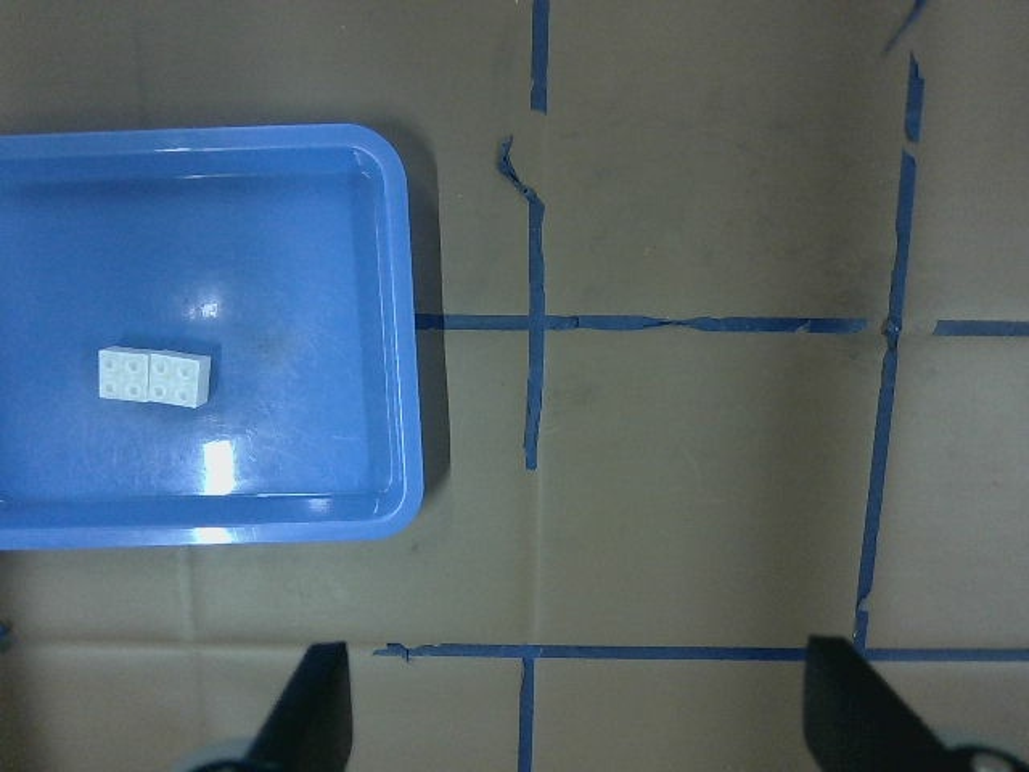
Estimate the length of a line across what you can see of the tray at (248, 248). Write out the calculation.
Actual span ≈ 26.4 cm
Edges: (200, 129), (212, 543)
Span in the image = sqrt((212 - 200)^2 + (543 - 129)^2) = 414 px
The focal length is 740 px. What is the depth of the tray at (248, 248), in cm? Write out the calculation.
Depth = focal length * actual span / span in the image = 740 * 26.4 / 414 = 47.2 cm
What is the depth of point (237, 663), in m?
0.542
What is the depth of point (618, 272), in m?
0.490
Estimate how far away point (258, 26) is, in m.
0.462
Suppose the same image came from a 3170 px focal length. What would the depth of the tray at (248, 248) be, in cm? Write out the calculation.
Depth = focal length * actual span / span in the image = 3170 * 26.4 / 414 = 202.1 cm
